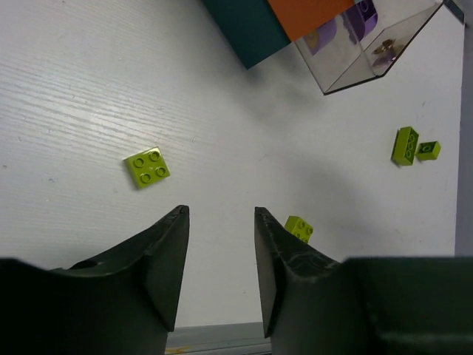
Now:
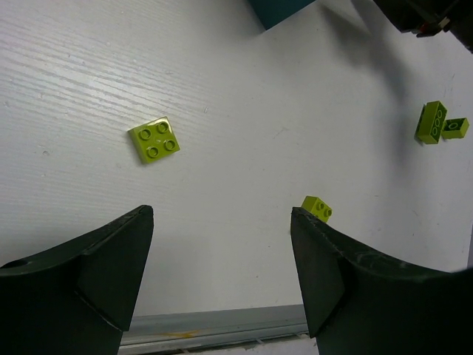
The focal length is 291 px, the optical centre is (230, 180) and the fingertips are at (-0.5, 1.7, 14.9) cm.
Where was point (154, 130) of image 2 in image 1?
[147, 158]
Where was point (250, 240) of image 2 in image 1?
[237, 258]
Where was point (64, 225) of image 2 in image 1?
[65, 245]
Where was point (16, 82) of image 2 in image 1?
[28, 120]
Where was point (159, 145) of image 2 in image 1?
[151, 171]
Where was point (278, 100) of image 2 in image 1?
[259, 129]
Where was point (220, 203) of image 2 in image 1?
[208, 224]
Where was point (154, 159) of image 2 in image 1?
[147, 184]
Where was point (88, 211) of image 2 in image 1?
[87, 231]
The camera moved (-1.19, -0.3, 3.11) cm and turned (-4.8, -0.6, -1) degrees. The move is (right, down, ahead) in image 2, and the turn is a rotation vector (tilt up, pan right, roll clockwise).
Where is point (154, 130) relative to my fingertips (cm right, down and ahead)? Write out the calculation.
In image 1: (147, 158)
Lens distortion: small
Corrected for the turn = (147, 158) rotated by (4.8, 0.6, 1) degrees = (150, 132)
Shift in x = 150 - 154 = -4 px, too small to triangulate
Depth by eye ~ 24.4 cm
Right of the camera = (x - centre x) * depth / focal length = (154 - 230) * 24.4 / 291 = -6.4 cm
Down from the camera = (y - centre y) * depth / focal length = (130 - 180) * 24.4 / 291 = -4.2 cm
Offset = (right, down, depth) - fingertips = (-6.4, -4.2, 24.4) - (-0.5, 1.7, 14.9) = (-5.9, -5.9, 9.5) cm
Between the fingers? no
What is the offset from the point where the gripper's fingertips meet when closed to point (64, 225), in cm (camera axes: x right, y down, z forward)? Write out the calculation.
In image 1: (65, 245)
Lens distortion: small
Corrected for the turn = (65, 245) rotated by (4.8, 0.6, 1) degrees = (70, 217)
Shift in y = 217 - 225 = -8 px, too small to triangulate
Depth by eye ~ 23.1 cm
Right of the camera ~ -13.3 cm
Down from the camera ~ 3.7 cm
Offset = (right, down, depth) - fingertips = (-13.3, 3.7, 23.1) - (-0.5, 1.7, 14.9) = (-12.8, 2.0, 8.2) cm
Between the fingers? no
